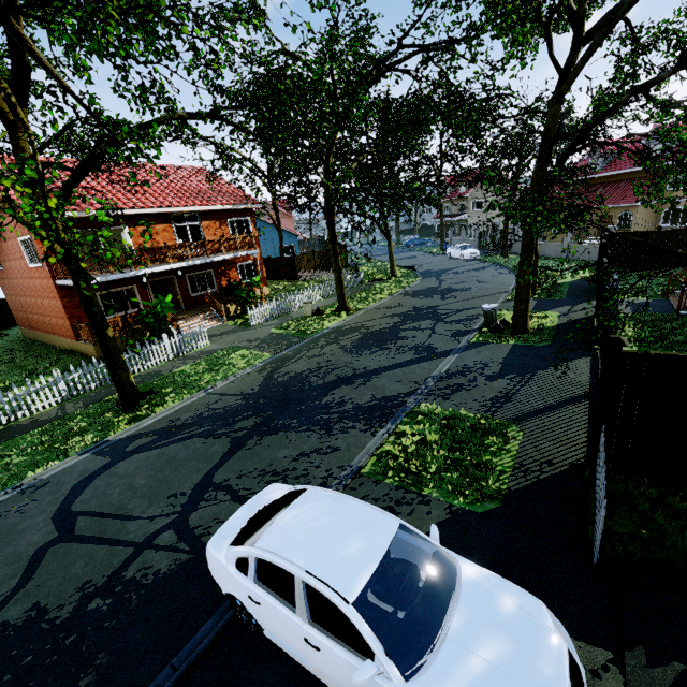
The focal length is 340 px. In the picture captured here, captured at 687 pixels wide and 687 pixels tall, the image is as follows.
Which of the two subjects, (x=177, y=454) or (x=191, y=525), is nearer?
(x=191, y=525)

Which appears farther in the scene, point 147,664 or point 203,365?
point 203,365

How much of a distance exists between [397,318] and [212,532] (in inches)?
537

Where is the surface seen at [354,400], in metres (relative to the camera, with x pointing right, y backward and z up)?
(0.34, -10.29, -1.72)

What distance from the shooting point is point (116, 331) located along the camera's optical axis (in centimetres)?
1812

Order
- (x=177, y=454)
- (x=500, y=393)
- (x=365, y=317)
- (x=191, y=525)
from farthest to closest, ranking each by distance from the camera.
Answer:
(x=365, y=317)
(x=500, y=393)
(x=177, y=454)
(x=191, y=525)

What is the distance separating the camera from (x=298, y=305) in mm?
22031

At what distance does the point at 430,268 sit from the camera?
3184cm

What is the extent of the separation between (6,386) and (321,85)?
1676 centimetres

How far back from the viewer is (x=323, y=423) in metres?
9.33

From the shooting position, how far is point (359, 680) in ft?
10.2

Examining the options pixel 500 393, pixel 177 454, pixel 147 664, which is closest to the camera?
pixel 147 664

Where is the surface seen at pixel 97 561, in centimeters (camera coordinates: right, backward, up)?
(-430, -600, -381)

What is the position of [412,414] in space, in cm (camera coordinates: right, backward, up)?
(186, -924, -192)

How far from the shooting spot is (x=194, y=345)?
16.3 meters

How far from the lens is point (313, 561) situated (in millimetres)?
3883

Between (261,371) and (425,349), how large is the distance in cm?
645

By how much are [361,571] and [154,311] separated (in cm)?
1636

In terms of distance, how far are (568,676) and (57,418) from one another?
551 inches

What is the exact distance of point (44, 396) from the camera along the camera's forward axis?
39.0ft

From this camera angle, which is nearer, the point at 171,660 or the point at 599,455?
the point at 171,660

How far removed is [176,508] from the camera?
6984 mm

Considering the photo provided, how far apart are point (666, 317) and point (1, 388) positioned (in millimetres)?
26371
